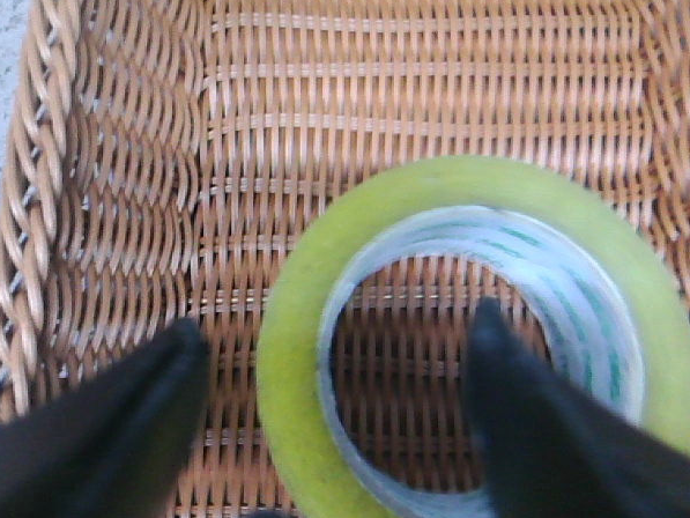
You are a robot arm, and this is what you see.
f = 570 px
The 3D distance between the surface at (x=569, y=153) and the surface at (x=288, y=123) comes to 10.7 centimetres.
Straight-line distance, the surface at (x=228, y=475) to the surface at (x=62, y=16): 14.6 centimetres.
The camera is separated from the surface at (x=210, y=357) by 19.1 centimetres.
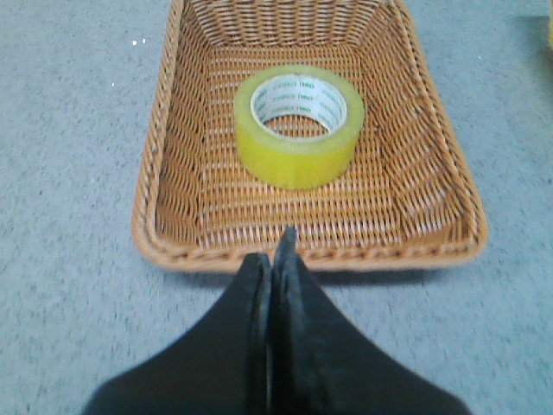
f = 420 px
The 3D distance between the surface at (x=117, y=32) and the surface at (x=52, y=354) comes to 37.5 centimetres.
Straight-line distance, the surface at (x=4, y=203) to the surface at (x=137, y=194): 15.1 centimetres.
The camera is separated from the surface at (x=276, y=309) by 10.4 centimetres.
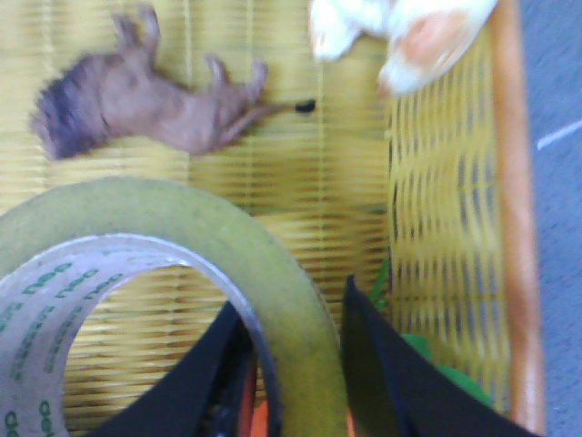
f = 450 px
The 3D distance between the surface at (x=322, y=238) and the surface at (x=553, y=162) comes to 14.8 centimetres.
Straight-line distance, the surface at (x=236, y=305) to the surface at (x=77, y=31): 21.2 centimetres.
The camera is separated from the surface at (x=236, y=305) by 9.2 centimetres.
